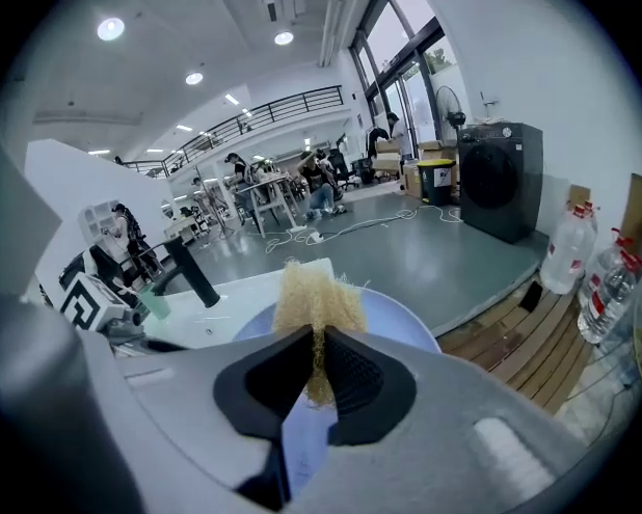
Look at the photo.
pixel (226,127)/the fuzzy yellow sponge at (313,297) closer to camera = The fuzzy yellow sponge at (313,297)
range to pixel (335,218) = 2.06 metres
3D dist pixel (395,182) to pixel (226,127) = 5.98 metres
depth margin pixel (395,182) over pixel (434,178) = 1.69 metres
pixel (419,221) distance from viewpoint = 1.41 metres
